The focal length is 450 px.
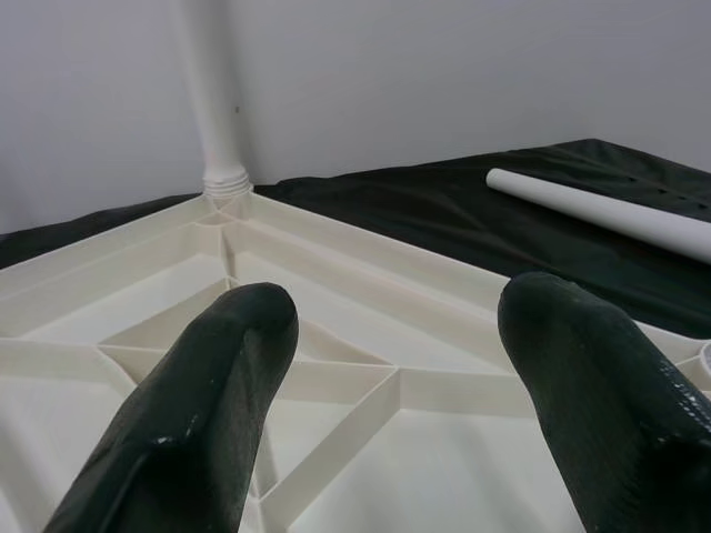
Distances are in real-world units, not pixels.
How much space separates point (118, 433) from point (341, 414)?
20.2cm

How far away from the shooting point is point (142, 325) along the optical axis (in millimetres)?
321

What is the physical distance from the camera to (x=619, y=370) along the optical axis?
0.208 feet

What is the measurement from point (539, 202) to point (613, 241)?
95 mm

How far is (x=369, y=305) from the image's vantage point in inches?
13.20

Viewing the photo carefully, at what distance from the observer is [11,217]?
503mm

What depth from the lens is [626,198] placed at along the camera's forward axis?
19.60 inches

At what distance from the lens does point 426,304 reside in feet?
1.055

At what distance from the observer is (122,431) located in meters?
0.058

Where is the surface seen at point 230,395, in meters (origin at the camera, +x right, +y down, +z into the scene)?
(-0.018, 0.019, 0.064)

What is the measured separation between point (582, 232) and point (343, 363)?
302 millimetres

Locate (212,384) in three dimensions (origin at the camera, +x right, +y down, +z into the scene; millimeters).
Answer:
(-20, 17, 62)

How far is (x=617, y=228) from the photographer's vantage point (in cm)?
42.8

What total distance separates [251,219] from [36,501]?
0.303m

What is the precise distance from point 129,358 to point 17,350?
8.9 cm

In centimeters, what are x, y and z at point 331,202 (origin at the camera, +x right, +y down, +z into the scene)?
(-3.0, -6.9, 50.7)

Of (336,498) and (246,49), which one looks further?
(246,49)

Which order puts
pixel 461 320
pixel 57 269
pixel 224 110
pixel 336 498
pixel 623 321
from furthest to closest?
pixel 224 110, pixel 57 269, pixel 461 320, pixel 336 498, pixel 623 321

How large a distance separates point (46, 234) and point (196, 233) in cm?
19.4

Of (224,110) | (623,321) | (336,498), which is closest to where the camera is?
(623,321)

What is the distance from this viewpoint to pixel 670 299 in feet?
1.123

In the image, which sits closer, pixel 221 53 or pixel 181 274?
pixel 181 274
